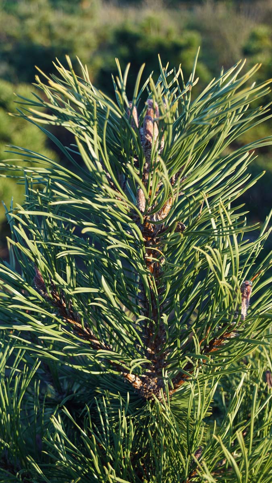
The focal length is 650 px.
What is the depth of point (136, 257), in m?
0.333
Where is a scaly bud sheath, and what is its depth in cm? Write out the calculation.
Pixel: (245, 297)
Edge pixels: (243, 319), (247, 280)
Size in the image = sqrt((247 - 243)^2 + (319 - 280)^2) = 39 px
Actual size ≈ 1.9 cm
Depth = focal length * actual size / size in the image = 650 * 1.9 / 39 = 31.7 cm
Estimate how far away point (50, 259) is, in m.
0.344
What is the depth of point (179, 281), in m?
0.341
